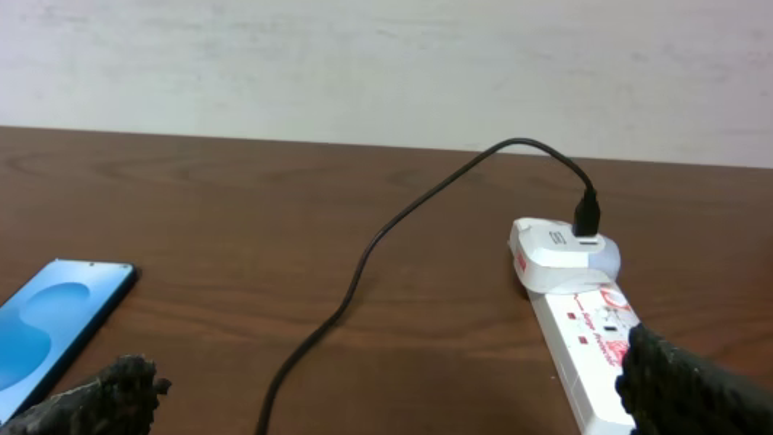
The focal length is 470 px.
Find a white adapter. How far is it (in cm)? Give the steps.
Position in the image: (567, 266)
Endpoints: (548, 344), (630, 311)
Size in pixels = sqrt((630 - 548)^2 + (344 - 311)^2) = 88 px
Physical size ≈ 6.0 cm
Distance from the camera = focal length * physical size / size in pixels = 470 * 6.0 / 88 = 32.0 cm
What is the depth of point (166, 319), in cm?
33.0
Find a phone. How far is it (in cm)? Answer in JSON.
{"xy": [5, 365], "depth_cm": 28.1}
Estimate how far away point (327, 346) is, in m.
0.316
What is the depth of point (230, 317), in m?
0.335
